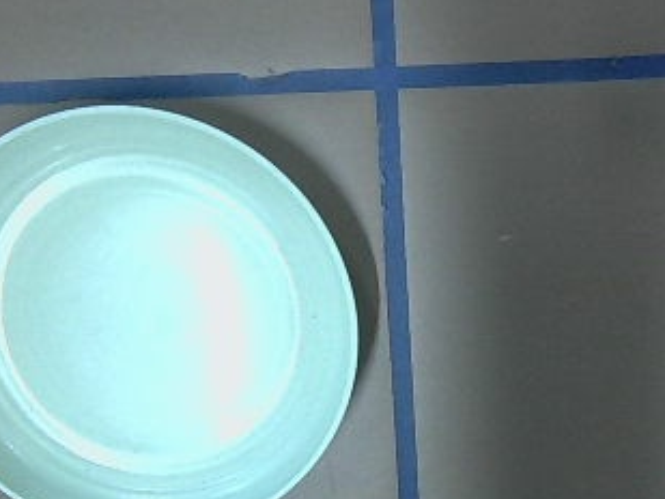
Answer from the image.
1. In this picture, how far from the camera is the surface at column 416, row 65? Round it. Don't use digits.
eighteen inches
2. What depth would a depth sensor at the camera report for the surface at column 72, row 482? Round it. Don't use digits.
nineteen inches
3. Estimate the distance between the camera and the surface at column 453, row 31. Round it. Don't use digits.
seventeen inches
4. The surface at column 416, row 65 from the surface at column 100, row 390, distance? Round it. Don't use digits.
eight inches
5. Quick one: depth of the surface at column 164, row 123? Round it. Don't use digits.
eighteen inches
